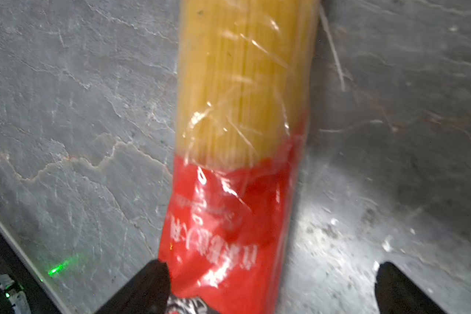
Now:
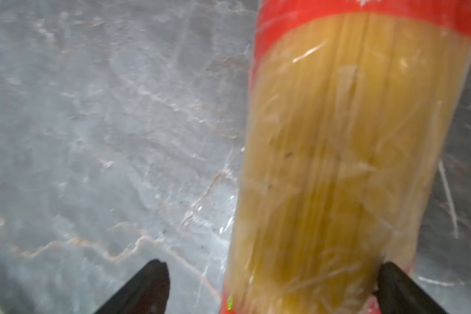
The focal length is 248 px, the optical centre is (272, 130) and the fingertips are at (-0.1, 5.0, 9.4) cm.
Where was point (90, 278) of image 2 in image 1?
[80, 188]
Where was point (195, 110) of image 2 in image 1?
[150, 25]
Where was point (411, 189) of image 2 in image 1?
[297, 35]
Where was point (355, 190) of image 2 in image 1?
[250, 32]
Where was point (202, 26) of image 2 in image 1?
out of view
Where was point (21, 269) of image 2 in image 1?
[25, 193]
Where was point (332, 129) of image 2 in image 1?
out of view
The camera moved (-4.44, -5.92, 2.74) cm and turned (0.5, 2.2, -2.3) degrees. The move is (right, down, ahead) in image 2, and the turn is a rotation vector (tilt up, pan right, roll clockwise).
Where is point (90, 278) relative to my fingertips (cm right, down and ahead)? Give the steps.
Same point in image 1: (80, 188)
Lens distortion: small
Without the rotation = (80, 188) rotated by (-0.5, -2.2, 2.3) degrees = (62, 184)
Disparity in y = 184 - 278 = -94 px
Pixels from centre = 184 - 130 = 54 px
Depth = (focal length * move down - pixels from centre * move ahead) / disparity = (248 * (-5.92) - 54 * 2.74) / (-94) = (-1468.16 - 147.96) / (-94) = -1616.12 / (-94) = 17.2 cm
Right of the camera ≈ -12.6 cm
Down from the camera ≈ 9.6 cm
From the fingertips = (right, down, depth) - fingertips = (-12.6, 9.6, 17.2) - (-0.1, 5.0, 9.4) = (-12.5, 4.6, 7.8) cm
Between the fingers? no
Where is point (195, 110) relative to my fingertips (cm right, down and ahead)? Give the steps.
Same point in image 1: (150, 25)
Lens distortion: small, but non-square pixels can throw off triangulation
Estimated depth ≈ 14.2 cm
Right of the camera = (x - centre x) * depth / focal length = (195 - 272) * 14.2 / 248 = -4.4 cm
Down from the camera = (y - centre y) * depth / focal length = (110 - 130) * 14.2 / 248 = -1.1 cm
From the fingertips = (right, down, depth) - fingertips = (-4.4, -1.1, 14.2) - (-0.1, 5.0, 9.4) = (-4.3, -6.1, 4.8) cm
Between the fingers? no
